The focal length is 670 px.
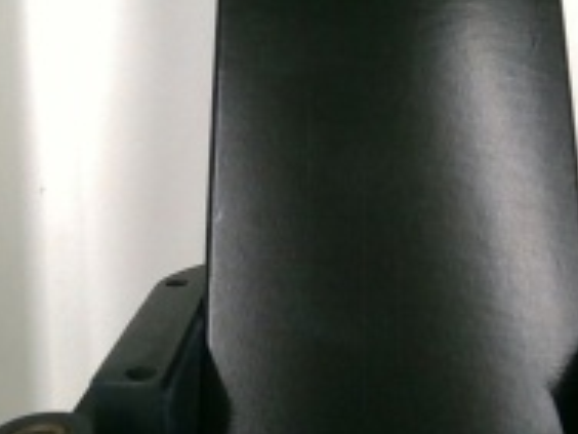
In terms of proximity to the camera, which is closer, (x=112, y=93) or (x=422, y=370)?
(x=422, y=370)

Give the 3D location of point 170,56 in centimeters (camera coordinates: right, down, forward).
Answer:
(-2.8, -3.8, 16.7)

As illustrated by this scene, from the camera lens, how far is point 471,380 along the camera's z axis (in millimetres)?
78

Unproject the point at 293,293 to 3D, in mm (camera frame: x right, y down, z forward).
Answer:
(1, 10, 83)

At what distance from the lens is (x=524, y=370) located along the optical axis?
3.09 inches

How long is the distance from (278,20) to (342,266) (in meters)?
0.035

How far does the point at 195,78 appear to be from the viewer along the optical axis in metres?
0.167

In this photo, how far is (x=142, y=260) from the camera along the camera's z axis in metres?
0.161

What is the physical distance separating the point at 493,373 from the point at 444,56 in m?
0.042

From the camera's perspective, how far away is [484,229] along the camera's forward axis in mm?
83

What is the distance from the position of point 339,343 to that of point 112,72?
111 millimetres

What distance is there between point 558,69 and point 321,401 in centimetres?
5.3

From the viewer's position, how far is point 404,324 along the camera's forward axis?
81mm

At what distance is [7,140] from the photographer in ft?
0.528

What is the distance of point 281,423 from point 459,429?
2.1 centimetres

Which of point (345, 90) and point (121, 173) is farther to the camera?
point (121, 173)

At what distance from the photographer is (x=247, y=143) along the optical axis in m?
0.088

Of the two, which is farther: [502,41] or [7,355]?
[7,355]

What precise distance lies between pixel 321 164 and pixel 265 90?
0.041 feet

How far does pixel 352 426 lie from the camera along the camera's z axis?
7.8 centimetres

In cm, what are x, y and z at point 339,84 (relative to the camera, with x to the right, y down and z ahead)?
(0.7, -1.7, 8.9)
